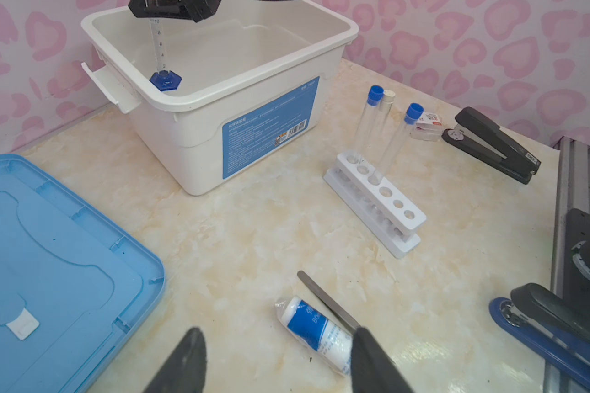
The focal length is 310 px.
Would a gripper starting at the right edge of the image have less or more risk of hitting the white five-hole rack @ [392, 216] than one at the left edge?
more
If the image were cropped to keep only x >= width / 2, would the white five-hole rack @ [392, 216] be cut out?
no
